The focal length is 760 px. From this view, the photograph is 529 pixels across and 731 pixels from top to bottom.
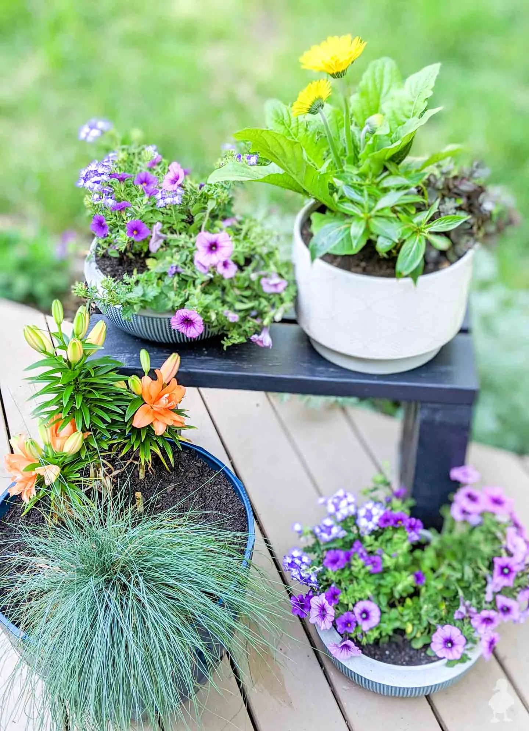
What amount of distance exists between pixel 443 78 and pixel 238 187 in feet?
5.37

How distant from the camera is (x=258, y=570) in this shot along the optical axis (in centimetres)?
113

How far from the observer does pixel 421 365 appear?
4.31ft

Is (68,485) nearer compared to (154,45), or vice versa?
(68,485)

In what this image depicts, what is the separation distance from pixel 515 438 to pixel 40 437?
54.6 inches

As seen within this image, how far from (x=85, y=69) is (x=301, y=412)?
1.74 meters

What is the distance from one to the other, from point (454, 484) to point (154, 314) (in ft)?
2.16

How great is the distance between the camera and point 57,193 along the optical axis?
2.44 meters

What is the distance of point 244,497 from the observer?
119cm

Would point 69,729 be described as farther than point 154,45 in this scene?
No

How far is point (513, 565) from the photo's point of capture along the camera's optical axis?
131 centimetres

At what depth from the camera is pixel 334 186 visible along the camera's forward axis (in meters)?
1.19

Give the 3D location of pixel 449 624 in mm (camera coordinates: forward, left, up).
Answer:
(1288, -314, -440)

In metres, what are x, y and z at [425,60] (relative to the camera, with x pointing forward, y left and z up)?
(2.80, -0.60, 1.13)

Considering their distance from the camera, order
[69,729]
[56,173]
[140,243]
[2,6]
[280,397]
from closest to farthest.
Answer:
[69,729] → [140,243] → [280,397] → [56,173] → [2,6]

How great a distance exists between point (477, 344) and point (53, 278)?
120 cm

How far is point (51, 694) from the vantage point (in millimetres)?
1021

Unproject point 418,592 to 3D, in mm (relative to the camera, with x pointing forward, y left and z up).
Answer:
(1397, -284, -419)

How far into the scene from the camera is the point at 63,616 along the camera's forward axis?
1.02 metres

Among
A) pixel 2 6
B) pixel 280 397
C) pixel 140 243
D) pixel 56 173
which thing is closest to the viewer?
pixel 140 243

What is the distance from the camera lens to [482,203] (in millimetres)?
1357

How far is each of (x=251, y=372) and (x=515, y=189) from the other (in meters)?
1.63

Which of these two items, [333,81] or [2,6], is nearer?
[333,81]
